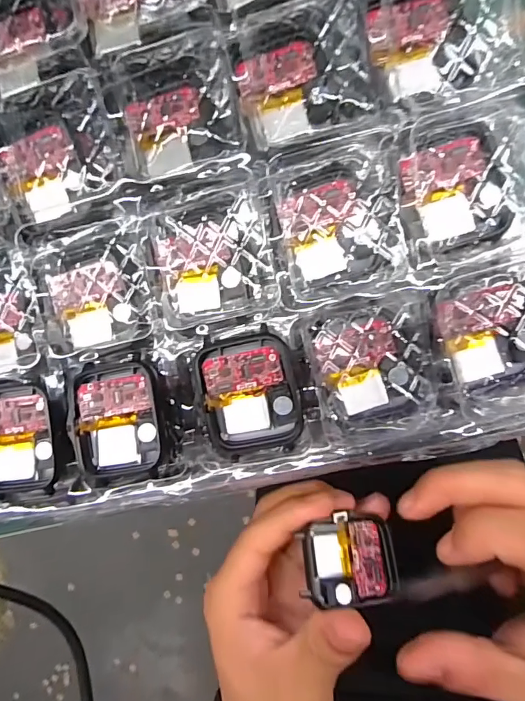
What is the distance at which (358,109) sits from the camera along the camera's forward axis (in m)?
0.15

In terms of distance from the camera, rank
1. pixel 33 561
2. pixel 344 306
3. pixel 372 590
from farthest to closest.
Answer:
pixel 33 561, pixel 372 590, pixel 344 306

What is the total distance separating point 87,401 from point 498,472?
0.17 meters

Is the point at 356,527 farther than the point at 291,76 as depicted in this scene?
Yes

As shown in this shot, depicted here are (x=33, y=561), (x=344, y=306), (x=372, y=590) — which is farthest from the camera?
(x=33, y=561)

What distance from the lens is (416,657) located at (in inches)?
6.78

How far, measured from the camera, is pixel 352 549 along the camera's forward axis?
0.654 ft

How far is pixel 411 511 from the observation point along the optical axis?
190mm

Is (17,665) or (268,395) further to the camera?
(17,665)

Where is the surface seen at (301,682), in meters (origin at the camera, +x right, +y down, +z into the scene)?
(0.017, 0.140, 0.186)

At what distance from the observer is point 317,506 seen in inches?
7.66

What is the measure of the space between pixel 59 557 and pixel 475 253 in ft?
3.90

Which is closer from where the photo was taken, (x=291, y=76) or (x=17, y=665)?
(x=291, y=76)

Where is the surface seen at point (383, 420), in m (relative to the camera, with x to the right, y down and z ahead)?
(0.046, 0.027, 0.169)

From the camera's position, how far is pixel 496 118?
15.6 centimetres

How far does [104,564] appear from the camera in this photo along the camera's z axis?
3.569ft

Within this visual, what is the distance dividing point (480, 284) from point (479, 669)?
0.15 m

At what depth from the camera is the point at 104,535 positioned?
1091 millimetres

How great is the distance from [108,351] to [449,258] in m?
0.14

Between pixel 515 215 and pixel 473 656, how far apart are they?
0.17m

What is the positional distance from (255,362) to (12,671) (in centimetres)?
131.0

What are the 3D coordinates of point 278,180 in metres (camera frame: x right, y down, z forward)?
(0.006, -0.064, 0.165)

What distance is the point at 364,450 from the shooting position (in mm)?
171
